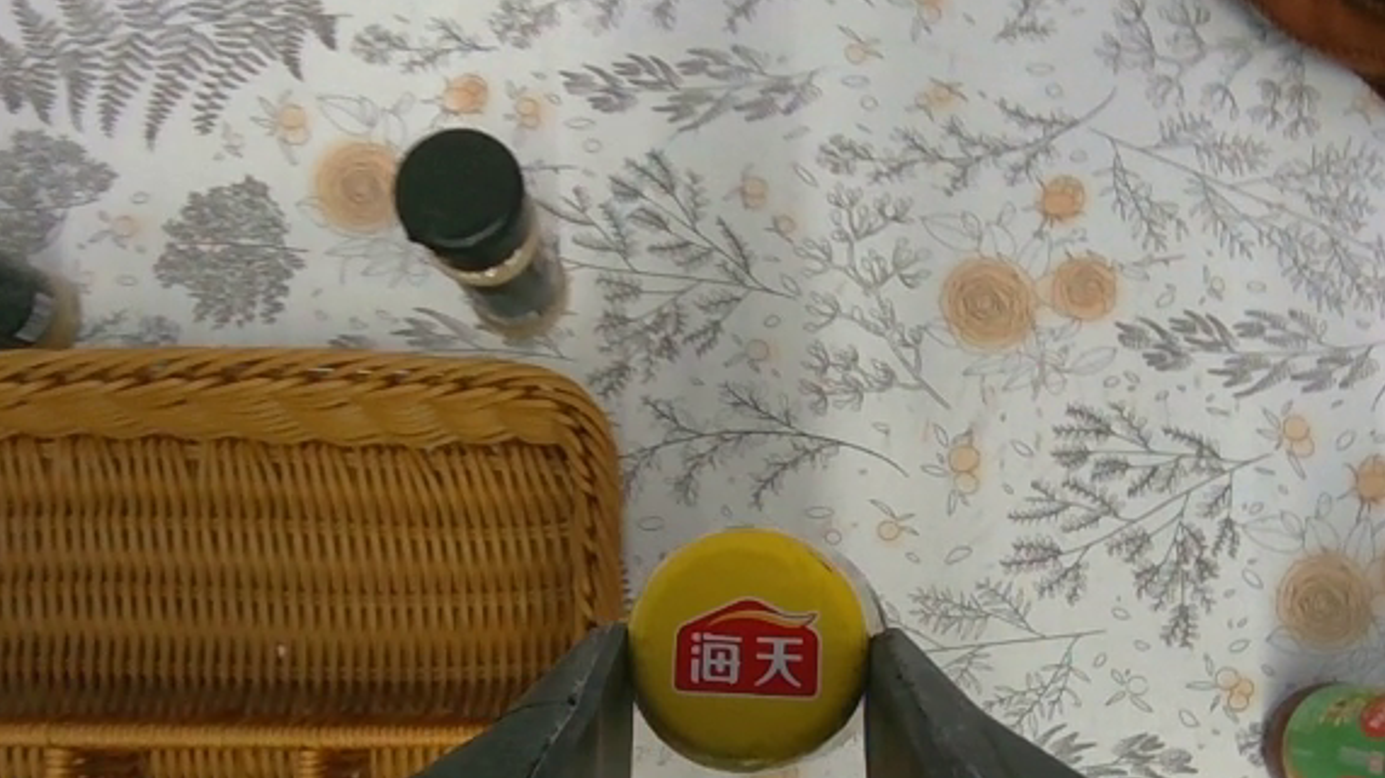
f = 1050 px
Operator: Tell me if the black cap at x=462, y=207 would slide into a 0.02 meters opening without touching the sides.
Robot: no
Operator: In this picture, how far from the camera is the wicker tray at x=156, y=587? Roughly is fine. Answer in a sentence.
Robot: Its depth is about 0.40 meters.
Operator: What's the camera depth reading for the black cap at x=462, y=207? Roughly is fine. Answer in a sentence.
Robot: The camera is 0.32 meters from the black cap at x=462, y=207.
